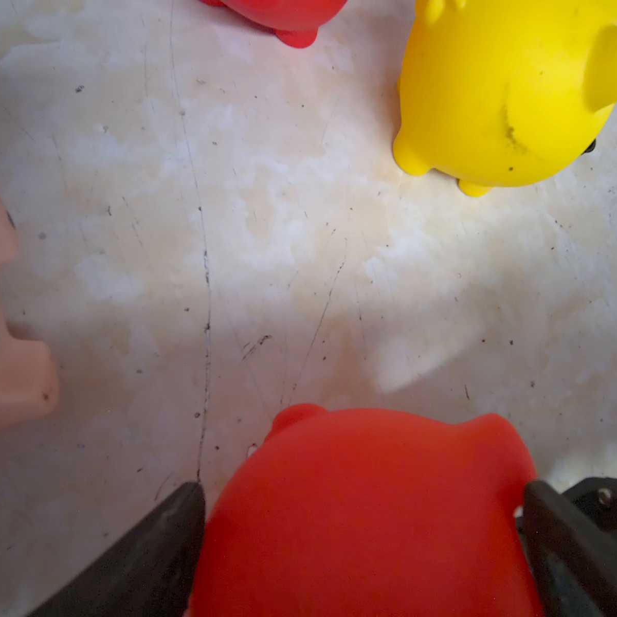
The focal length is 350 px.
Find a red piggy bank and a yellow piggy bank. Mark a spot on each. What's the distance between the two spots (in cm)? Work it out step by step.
Red piggy bank: at (381, 491), depth ≈ 8.5 cm
Yellow piggy bank: at (518, 73), depth ≈ 15.1 cm
Gap in the image plane ≈ 15.1 cm
Depth gap = 15.1 - 8.5 = 6.6 cm
Straight-line distance = √(gap in the image plane² + depth gap²) = √(15.1² + 6.6²) = 16.5 cm
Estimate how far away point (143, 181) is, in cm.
16.0
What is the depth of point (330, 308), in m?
0.182
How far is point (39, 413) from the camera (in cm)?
10.9
